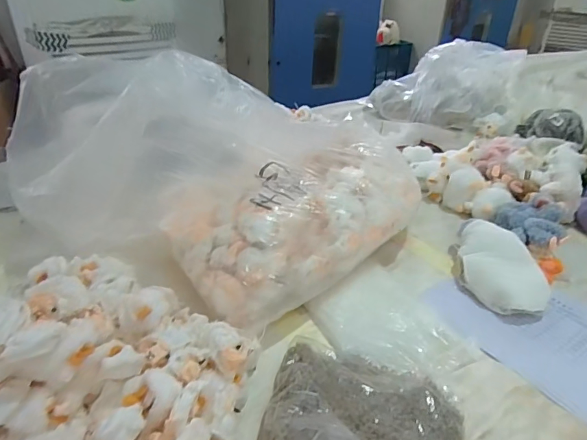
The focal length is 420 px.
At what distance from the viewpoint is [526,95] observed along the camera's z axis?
4.998 ft

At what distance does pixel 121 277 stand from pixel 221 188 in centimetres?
25.9

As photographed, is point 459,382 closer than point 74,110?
Yes

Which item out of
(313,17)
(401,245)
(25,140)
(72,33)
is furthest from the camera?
(313,17)

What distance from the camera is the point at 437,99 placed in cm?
123.4

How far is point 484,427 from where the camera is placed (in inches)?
18.20

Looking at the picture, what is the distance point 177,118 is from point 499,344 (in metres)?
0.577

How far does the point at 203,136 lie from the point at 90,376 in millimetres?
411

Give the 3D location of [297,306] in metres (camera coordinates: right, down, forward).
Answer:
(0.006, 0.122, 0.595)

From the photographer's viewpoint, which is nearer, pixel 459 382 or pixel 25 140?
pixel 459 382

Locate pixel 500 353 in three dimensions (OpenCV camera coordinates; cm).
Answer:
(27.6, 17.7, 55.0)

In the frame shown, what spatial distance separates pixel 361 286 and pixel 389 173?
211mm

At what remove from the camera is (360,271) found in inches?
26.91

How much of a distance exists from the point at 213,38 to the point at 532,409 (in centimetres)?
260.1

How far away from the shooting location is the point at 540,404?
0.487 m

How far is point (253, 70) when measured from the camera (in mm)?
2427

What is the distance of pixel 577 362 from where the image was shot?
529 millimetres

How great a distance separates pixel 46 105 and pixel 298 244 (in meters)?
0.431

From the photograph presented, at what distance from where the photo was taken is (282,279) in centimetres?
57.6

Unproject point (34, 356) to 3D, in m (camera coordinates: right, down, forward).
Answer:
(-0.226, 0.119, 0.385)

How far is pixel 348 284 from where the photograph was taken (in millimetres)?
653

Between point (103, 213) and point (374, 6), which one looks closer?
point (103, 213)

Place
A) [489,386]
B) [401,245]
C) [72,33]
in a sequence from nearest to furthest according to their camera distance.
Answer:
[489,386] < [401,245] < [72,33]
